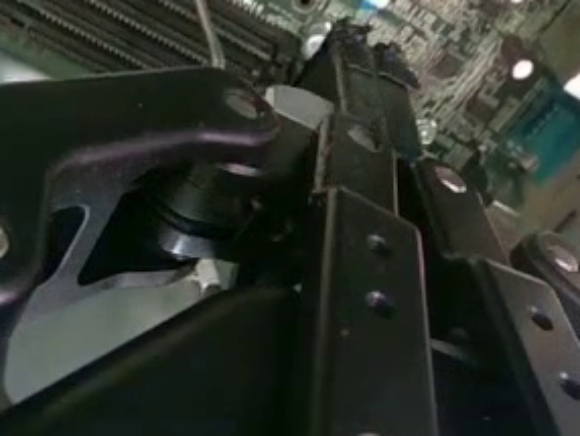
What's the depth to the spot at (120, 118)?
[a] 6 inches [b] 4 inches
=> [b] 4 inches
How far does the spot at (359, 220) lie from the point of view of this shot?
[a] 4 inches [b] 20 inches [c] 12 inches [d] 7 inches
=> [a] 4 inches
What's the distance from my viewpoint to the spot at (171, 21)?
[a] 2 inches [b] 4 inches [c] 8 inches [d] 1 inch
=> [c] 8 inches
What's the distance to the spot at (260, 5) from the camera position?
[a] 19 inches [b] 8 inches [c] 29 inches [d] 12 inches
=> [b] 8 inches
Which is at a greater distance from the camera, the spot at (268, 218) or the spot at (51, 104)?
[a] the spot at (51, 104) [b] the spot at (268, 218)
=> [b] the spot at (268, 218)
